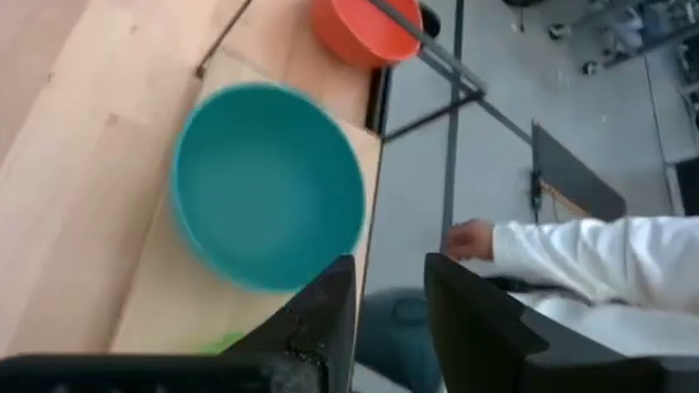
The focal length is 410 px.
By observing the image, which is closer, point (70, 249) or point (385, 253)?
point (70, 249)

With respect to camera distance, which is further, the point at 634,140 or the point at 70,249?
the point at 634,140

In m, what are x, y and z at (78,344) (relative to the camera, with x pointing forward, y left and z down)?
(0.285, 0.191, 0.104)

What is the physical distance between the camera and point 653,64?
4504 mm

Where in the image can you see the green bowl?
(225, 340)

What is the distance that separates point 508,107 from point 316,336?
262.1 centimetres

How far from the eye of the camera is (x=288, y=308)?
74mm

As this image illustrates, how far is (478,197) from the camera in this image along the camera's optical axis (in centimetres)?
209.6

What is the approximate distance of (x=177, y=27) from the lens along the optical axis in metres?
0.39

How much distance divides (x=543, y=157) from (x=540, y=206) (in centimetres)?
36.4

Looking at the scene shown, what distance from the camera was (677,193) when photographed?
395.6 cm

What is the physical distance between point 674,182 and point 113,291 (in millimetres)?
4996

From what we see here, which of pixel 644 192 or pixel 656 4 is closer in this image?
pixel 656 4

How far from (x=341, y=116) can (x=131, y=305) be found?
31.0 cm

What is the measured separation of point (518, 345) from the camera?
2.37 inches

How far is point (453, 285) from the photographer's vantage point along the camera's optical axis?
0.08m

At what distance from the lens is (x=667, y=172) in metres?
4.01

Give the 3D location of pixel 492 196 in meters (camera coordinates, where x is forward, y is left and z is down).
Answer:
(2.164, -0.749, 0.000)

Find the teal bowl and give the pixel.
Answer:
(270, 185)
